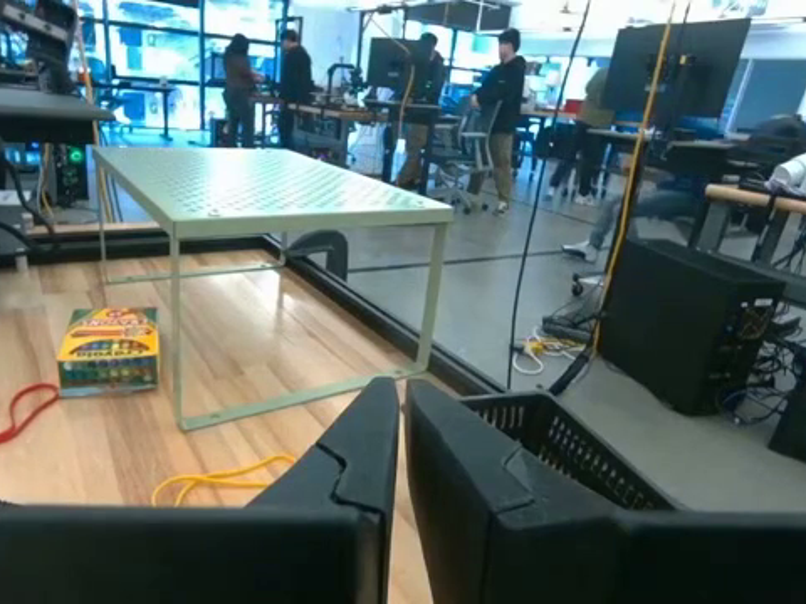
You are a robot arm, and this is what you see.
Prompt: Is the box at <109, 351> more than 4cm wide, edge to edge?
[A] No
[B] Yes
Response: B

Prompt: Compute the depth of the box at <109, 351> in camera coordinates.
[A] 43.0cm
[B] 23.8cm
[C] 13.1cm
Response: A

